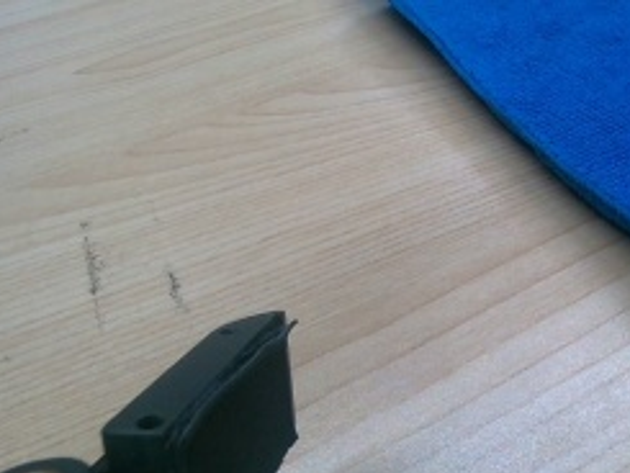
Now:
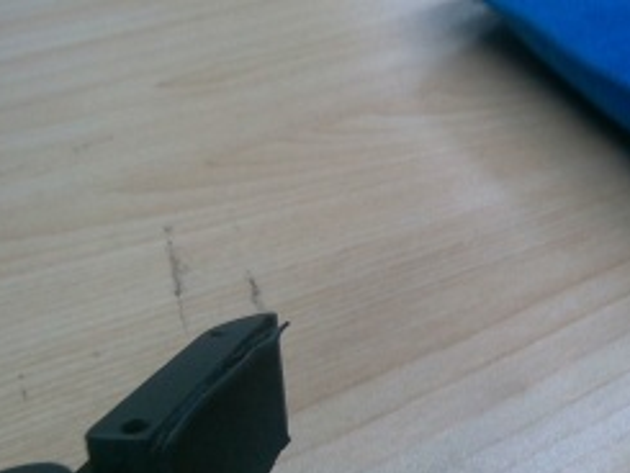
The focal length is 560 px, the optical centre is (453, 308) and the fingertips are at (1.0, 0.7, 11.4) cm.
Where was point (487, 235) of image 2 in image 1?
[415, 215]
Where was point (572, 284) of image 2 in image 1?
[501, 262]
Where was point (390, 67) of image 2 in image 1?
[321, 43]
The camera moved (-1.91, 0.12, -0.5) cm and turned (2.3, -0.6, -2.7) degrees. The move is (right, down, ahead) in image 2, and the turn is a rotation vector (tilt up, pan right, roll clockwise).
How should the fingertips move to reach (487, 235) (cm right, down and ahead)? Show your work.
Same point in image 1: (415, 215)
Lens distortion: small
With the camera's turn undone = (415, 215) rotated by (-2.3, 0.6, 2.7) degrees = (425, 236)
Parallax in x = 425 - 487 = -62 px
Pixels from centre = 425 - 453 = -28 px
Depth = (focal length · move right - pixels from centre · move ahead) / parallax = (560 · (-1.91) - (-28) · (-0.5)) / (-62) = (-1069.6 - 14) / (-62) = -1083.6 / (-62) = 17.5 cm
Right of the camera = (x - centre x) · depth / focal length = (487 - 453) · 17.5 / 560 = 1.1 cm
Down from the camera = (y - centre y) · depth / focal length = (235 - 308) · 17.5 / 560 = -2.3 cm
From the fingertips = (right, down, depth) - fingertips = (1.1, -2.3, 17.5) - (1.0, 0.7, 11.4) = (0.1, -3.0, 6.1) cm
If I closed now, would that point be between the fingertips? no
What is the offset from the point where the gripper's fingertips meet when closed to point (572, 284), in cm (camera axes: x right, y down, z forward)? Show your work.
Same point in image 1: (501, 262)
Lens distortion: small
With the camera's turn undone = (501, 262) rotated by (-2.3, 0.6, 2.7) degrees = (508, 287)
Parallax in x = 508 - 572 = -64 px
Pixels from centre = 508 - 453 = 55 px
Depth = (focal length · move right - pixels from centre · move ahead) / parallax = (560 · (-1.91) - 55 · (-0.5)) / (-64) = (-1069.6 - (-27.5)) / (-64) = -1042.1 / (-64) = 16.3 cm
Right of the camera = (x - centre x) · depth / focal length = (572 - 453) · 16.3 / 560 = 3.5 cm
Down from the camera = (y - centre y) · depth / focal length = (284 - 308) · 16.3 / 560 = -0.7 cm
From the fingertips = (right, down, depth) - fingertips = (3.5, -0.7, 16.3) - (1.0, 0.7, 11.4) = (2.5, -1.4, 4.9) cm
If I closed now, would that point be between the fingertips? no
